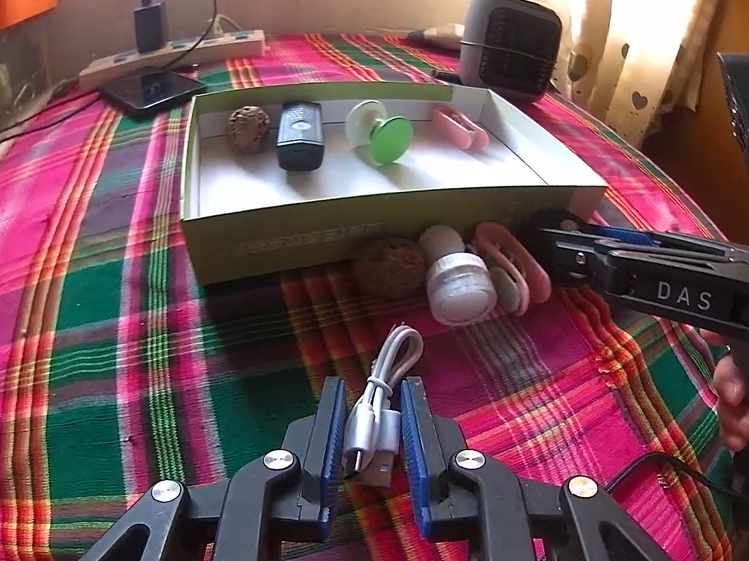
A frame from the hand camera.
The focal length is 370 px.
**Question:** Compared with the brown bumpy ball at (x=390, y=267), is the pink clip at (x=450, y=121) down or up in the picture? Answer in JSON.
**Answer:** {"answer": "up"}

**Question:** Which direction, right or left, would a robot push the brown bumpy ball to get it to the box at (x=250, y=218)? Answer in JSON.
**Answer:** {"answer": "left"}

**Question:** Can you tell me if the pink clip is right or left of the box at (x=250, y=218) in this shot? Answer in JSON.
**Answer:** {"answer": "right"}

